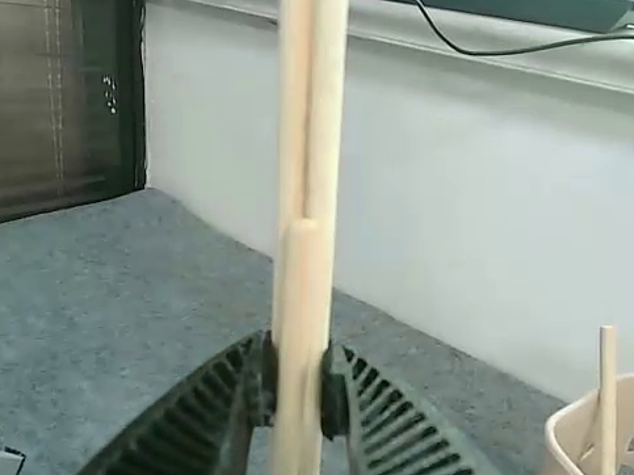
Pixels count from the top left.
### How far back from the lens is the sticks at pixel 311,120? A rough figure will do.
Roughly 11 cm from the viewpoint.

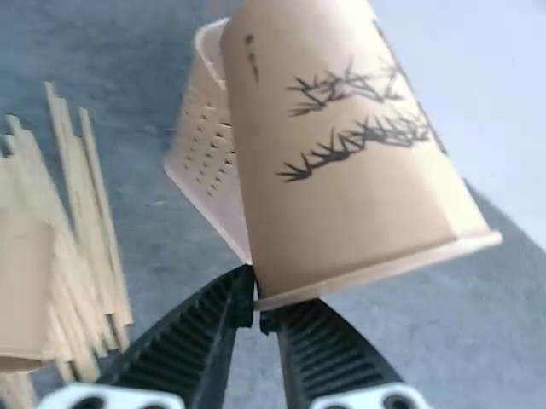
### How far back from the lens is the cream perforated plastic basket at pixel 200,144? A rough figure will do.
Roughly 28 cm from the viewpoint.

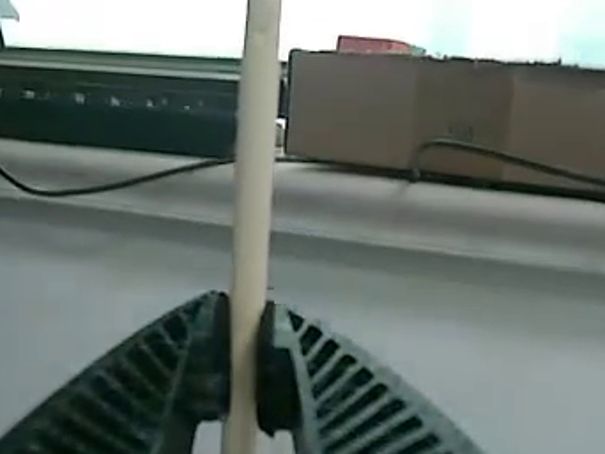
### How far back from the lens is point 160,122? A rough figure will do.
Roughly 38 cm from the viewpoint.

